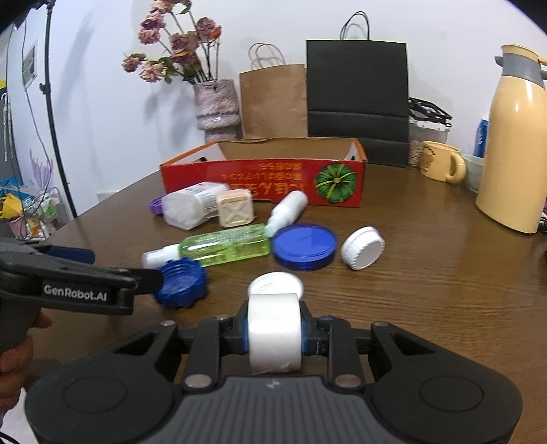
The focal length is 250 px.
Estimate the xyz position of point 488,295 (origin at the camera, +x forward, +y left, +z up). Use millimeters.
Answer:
(181, -211, -48)

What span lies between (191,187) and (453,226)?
1.274 feet

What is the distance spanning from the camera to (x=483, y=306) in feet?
0.56

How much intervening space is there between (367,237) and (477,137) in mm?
674

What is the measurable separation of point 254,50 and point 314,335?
0.82m

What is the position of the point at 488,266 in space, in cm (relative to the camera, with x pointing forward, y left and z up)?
(21.7, -24.8, -2.2)

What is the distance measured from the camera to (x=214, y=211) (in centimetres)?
34.0

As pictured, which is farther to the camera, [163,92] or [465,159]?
[163,92]

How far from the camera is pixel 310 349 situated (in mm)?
96

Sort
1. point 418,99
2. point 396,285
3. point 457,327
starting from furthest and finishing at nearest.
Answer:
point 418,99 → point 396,285 → point 457,327

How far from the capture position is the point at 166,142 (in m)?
0.88

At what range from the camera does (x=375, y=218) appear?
32.5cm

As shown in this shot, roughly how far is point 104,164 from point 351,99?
118.6cm

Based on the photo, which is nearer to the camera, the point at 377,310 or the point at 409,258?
the point at 377,310

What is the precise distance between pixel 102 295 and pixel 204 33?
66.3 centimetres

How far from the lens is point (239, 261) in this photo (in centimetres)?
26.1

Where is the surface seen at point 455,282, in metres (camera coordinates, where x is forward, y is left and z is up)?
(0.205, -0.180, -0.036)

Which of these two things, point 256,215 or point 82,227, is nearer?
point 256,215

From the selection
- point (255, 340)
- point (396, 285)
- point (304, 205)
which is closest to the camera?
point (255, 340)

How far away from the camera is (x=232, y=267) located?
0.25 metres

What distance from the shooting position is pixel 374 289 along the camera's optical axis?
0.696 feet

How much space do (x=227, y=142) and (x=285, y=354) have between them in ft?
1.87

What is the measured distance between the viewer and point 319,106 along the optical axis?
559 mm
